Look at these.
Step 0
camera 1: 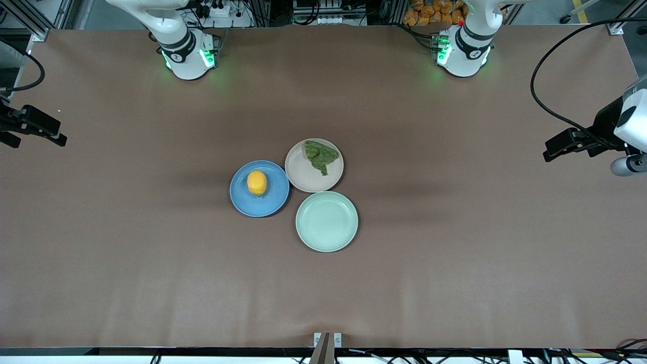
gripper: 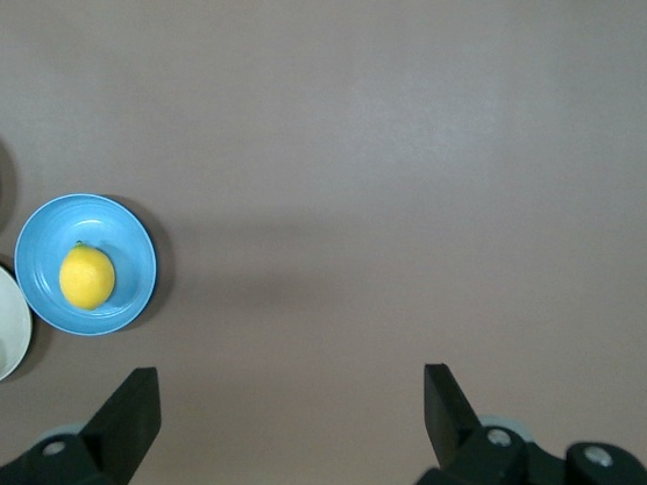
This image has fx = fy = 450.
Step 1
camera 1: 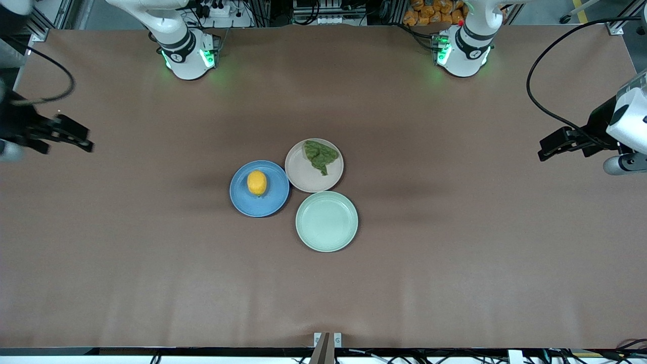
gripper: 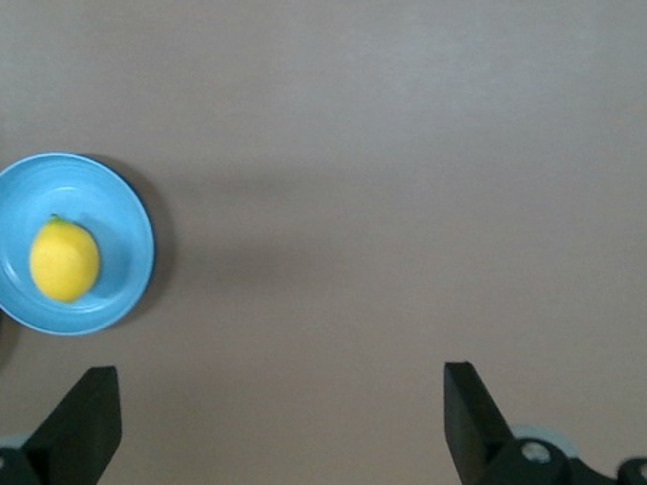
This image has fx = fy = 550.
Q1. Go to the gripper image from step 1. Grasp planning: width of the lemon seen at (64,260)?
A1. 7.3 cm

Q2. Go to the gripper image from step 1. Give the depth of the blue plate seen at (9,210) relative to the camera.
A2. 59.7 cm

